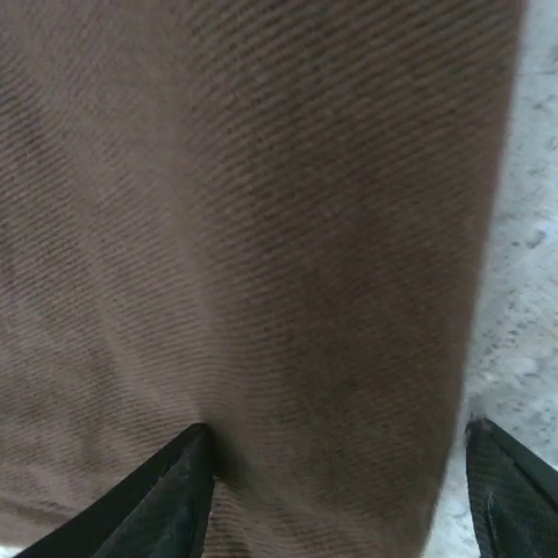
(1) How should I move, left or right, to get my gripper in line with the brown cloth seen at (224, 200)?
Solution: left
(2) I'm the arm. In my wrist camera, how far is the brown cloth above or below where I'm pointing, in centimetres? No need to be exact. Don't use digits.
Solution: up by five centimetres
